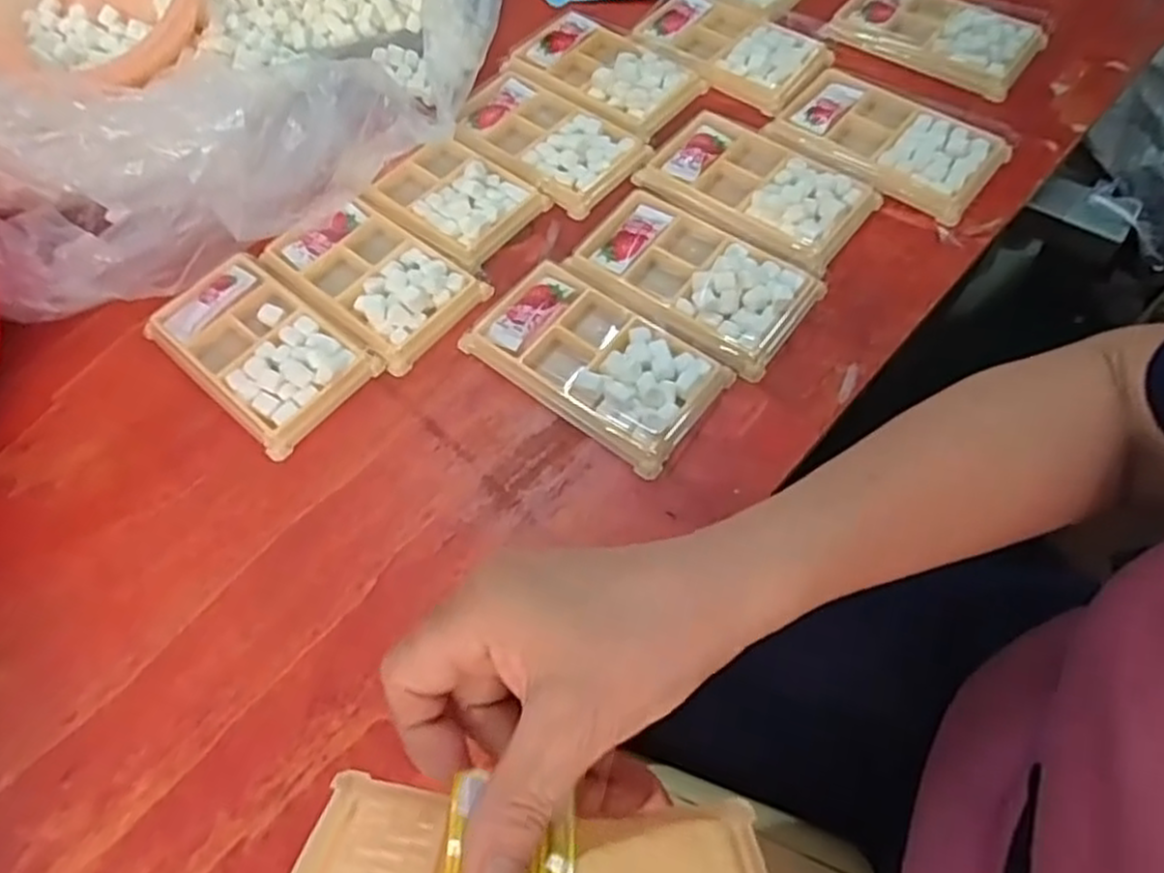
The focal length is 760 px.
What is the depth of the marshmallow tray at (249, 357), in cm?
45.2
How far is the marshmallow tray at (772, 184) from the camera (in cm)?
48.0
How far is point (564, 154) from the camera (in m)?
0.522
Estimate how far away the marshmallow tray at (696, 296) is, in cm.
44.8
